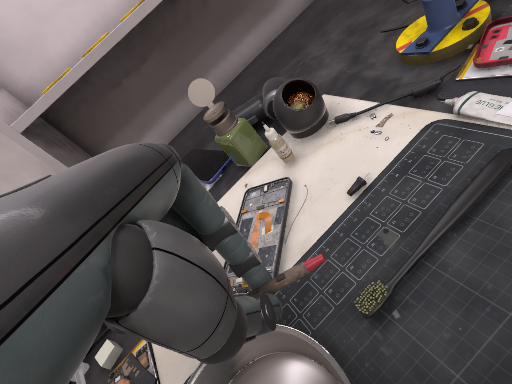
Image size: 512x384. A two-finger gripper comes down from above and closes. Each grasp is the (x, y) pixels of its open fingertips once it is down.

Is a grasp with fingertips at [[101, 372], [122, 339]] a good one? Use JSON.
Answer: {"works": true}

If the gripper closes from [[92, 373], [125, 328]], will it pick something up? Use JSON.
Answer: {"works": true}

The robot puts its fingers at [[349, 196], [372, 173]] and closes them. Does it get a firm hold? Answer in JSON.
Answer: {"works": false, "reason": "slips"}

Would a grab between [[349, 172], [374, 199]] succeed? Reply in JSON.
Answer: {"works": true}

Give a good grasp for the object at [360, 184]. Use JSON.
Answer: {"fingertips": [[345, 176], [372, 199]]}

